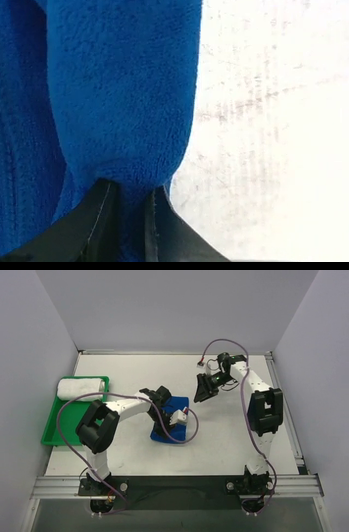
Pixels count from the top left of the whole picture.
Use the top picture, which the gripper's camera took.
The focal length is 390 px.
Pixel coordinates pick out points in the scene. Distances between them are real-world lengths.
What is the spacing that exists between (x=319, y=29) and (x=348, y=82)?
0.036m

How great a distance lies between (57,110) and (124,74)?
0.026 m

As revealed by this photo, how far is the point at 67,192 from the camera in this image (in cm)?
15.0

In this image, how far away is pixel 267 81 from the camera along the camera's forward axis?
19.0cm

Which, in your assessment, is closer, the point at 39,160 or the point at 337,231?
the point at 39,160

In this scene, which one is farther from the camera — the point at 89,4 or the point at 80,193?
the point at 80,193

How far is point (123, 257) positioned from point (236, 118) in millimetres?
90

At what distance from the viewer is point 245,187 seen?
202 millimetres

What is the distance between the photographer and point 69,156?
0.428ft

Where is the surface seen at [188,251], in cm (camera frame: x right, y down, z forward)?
(0.3, 2.5, 7.9)

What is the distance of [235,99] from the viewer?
185 mm

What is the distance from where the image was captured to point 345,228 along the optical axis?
241mm

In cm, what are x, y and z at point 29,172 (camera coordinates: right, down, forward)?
(-5.8, 1.6, 14.9)

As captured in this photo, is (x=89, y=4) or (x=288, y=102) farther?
(x=288, y=102)

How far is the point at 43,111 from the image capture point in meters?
0.145

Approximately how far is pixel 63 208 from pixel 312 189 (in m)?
0.140

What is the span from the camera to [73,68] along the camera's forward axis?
0.118m
